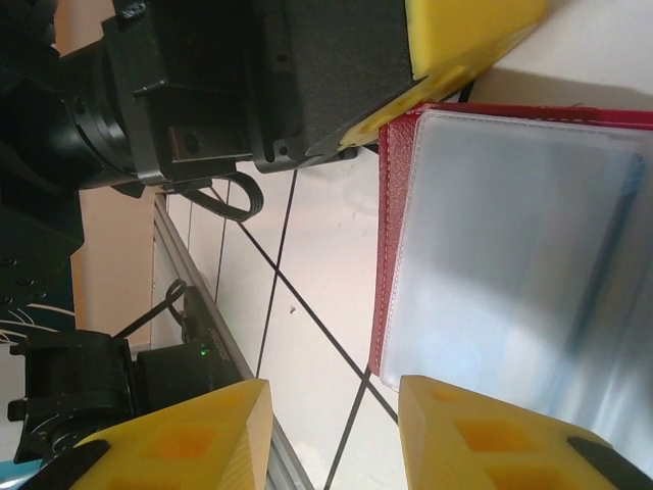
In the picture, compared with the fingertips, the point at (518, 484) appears lower.
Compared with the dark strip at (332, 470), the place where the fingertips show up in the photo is higher.
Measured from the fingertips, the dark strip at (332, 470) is 0.156 m away.
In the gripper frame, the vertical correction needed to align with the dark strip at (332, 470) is 0.136 m down.
